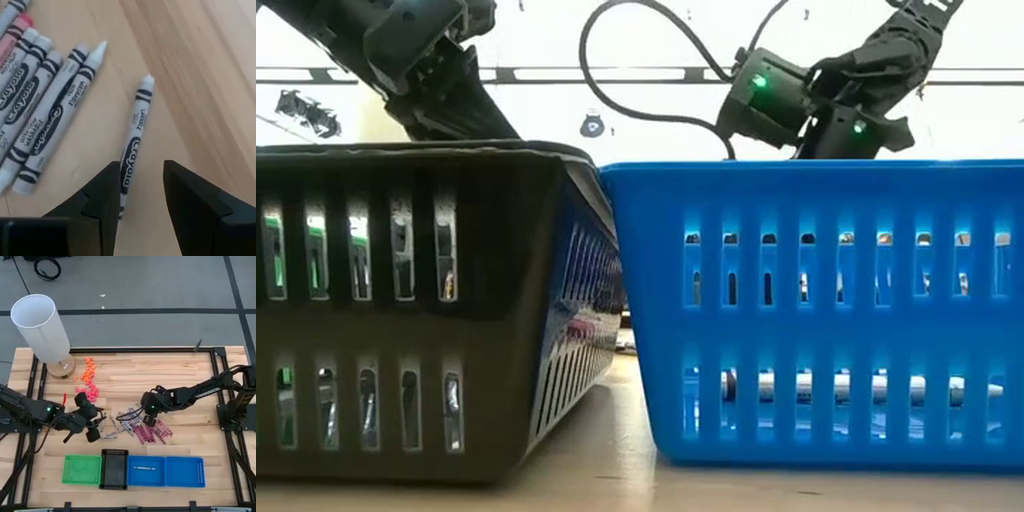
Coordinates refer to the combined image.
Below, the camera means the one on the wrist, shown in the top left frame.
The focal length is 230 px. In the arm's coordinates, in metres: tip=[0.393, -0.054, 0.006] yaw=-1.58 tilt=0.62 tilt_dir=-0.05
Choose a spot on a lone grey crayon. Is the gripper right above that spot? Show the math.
Lone grey crayon: at (135, 142)
Going straight down, the gripper lands at: (142, 170)
Gap right in the picture ~ -0.003 m
Gap up in the picture ~ 0.013 m
Picture right, in the arm's axes = (cos(yaw), sin(yaw)) = (cos(-1.58), sin(-1.58)) = (-0.009, -1.000)
Picture up, in the arm's axes = (-sin(yaw), cos(yaw)) = (1.000, -0.009)
Move = gap right * picture right + gap up * picture up = -0.003 * (-0.009, -1.000) + 0.013 * (1.000, -0.009) = (0.013, 0.003) m
Goal = tip + move = (0.393, -0.054) + (0.013, 0.003) = (0.406, -0.051) m
Length of the move = sqrt(0.013**2 + 0.003**2) = 0.013 m
Lined up (within 0.02 m)? 0.013 < 0.02, so yes
